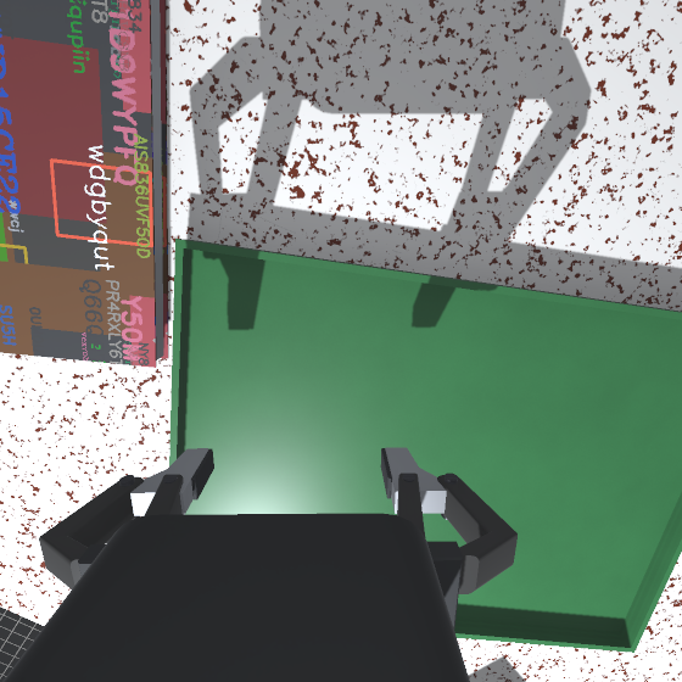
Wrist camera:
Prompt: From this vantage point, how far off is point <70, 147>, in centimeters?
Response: 14.4 centimeters

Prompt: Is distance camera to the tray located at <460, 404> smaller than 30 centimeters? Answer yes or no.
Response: yes

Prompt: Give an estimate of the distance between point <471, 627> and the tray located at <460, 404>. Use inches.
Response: 5.7 inches

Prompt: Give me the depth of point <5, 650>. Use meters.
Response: 1.232 meters

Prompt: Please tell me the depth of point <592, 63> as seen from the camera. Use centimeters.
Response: 15.3 centimeters

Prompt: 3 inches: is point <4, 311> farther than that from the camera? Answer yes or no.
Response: yes

